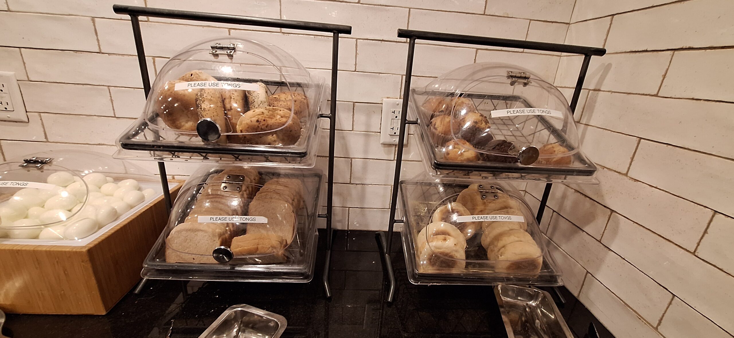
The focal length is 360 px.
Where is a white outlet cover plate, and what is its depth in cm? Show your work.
Position in the image: (391, 122)
Edge pixels: (390, 143), (392, 98)
Size in pixels = √((392 − 390)² + (143 − 98)²) = 45 px
Real size ≈ 11.2 cm
Depth = focal length × real size / size in pixels = 360 × 11.2 / 45 = 89.6 cm
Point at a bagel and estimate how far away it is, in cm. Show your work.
Position in the image: (269, 127)
Edge pixels: (237, 124), (300, 129)
Size in pixels = √((300 − 237)² + (129 − 124)²) = 63 px
Real size ≈ 10.4 cm
Depth = focal length × real size / size in pixels = 360 × 10.4 / 63 = 59.4 cm
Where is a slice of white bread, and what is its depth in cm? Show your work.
Position in the image: (195, 242)
Edge pixels: (166, 249), (227, 234)
Size in pixels = √((227 − 166)² + (249 − 234)²) = 63 px
Real size ≈ 11.5 cm
Depth = focal length × real size / size in pixels = 360 × 11.5 / 63 = 65.7 cm
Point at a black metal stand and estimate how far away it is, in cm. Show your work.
Position in the image: (247, 22)
Edge pixels: (119, 4), (330, 295)
Size in pixels = √((330 − 119)² + (295 − 4)²) = 359 px
Real size ≈ 61.2 cm
Depth = focal length × real size / size in pixels = 360 × 61.2 / 359 = 61.4 cm
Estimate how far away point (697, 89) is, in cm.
56.7
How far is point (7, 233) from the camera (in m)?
0.61
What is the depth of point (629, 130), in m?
0.67
